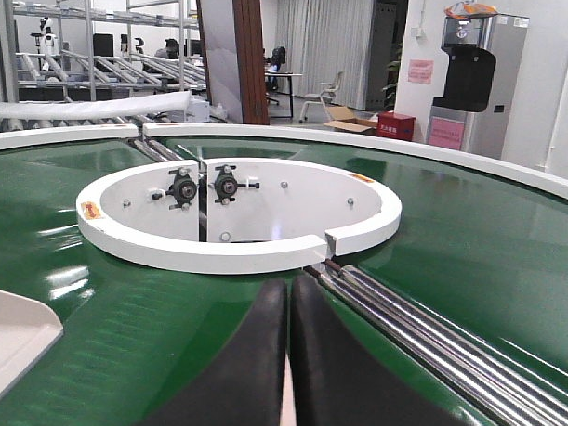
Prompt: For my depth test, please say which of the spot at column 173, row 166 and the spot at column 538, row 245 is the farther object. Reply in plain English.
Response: The spot at column 173, row 166 is further away.

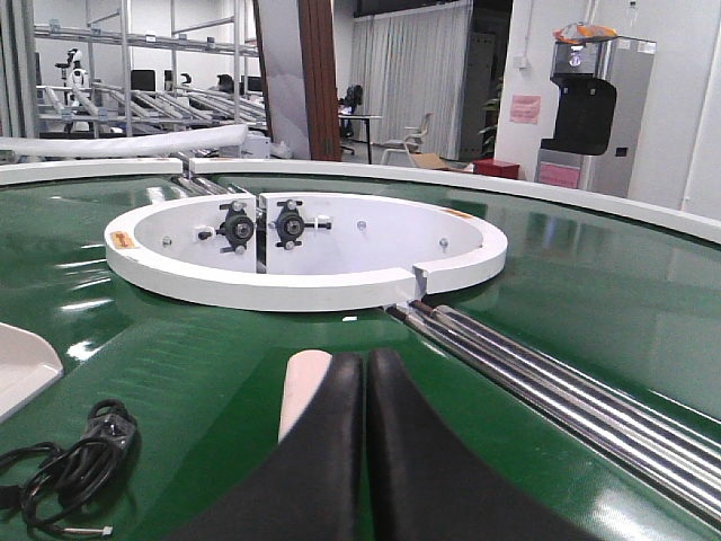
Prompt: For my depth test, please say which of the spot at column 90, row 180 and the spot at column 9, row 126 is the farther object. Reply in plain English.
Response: The spot at column 9, row 126 is further away.

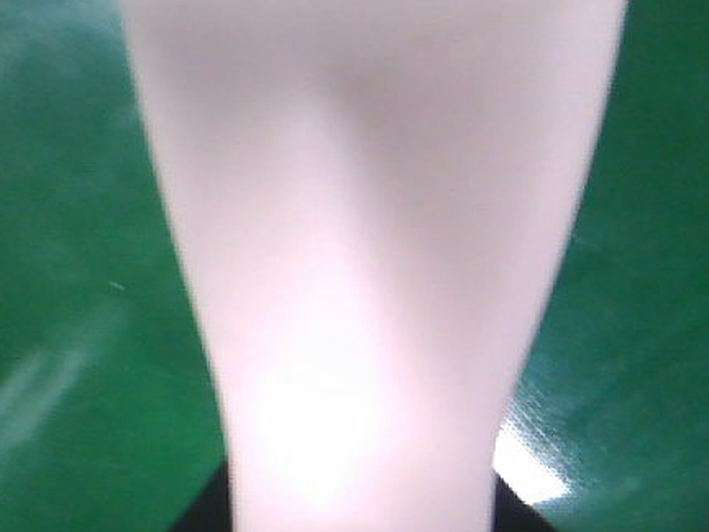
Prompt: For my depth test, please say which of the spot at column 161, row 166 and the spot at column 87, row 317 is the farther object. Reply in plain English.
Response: The spot at column 87, row 317 is further away.

